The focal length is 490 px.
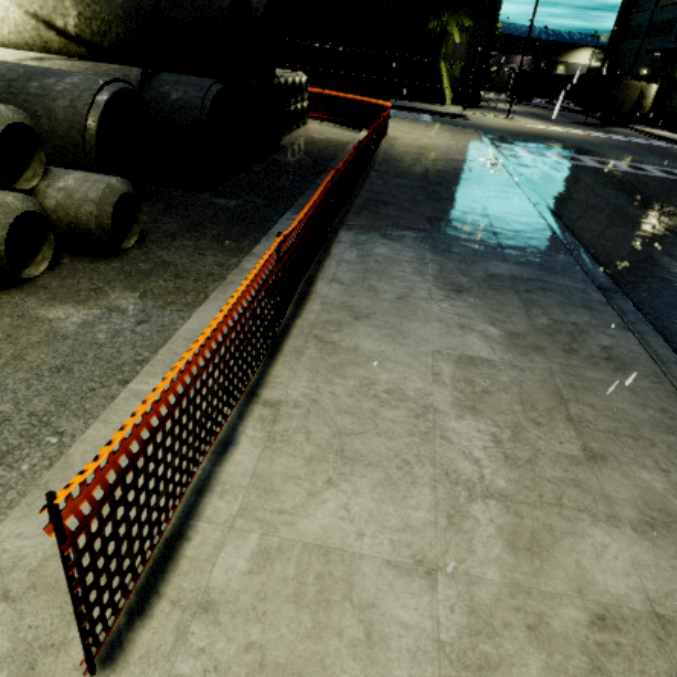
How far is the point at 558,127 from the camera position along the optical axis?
3447 cm

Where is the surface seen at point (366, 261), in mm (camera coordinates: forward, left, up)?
(6949, -411, 1118)

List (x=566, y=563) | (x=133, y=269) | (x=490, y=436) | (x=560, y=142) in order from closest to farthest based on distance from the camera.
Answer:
(x=566, y=563)
(x=490, y=436)
(x=133, y=269)
(x=560, y=142)

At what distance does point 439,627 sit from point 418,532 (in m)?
0.57

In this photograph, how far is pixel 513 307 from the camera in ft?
20.2

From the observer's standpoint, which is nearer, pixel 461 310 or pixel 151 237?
pixel 461 310

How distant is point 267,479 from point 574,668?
6.56 ft

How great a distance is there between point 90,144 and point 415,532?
22.4 ft

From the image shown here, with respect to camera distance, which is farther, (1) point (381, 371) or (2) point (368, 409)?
(1) point (381, 371)

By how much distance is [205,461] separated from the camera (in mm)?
3435

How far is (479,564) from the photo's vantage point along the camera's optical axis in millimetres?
2968

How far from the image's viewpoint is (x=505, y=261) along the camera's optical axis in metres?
7.62

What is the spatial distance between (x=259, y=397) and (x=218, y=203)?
5.95m

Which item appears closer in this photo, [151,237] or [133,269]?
[133,269]

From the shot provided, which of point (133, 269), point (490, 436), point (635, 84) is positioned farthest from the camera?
point (635, 84)

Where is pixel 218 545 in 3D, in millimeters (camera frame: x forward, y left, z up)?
(2905, 689, -1188)

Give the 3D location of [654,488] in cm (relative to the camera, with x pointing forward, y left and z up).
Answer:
(367, -238, -112)

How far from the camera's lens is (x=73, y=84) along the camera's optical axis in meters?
6.99

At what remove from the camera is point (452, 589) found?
282cm

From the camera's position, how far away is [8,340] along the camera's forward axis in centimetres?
463

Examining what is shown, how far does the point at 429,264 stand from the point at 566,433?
11.8 feet

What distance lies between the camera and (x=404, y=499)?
333 centimetres

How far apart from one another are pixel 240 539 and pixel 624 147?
32805 mm
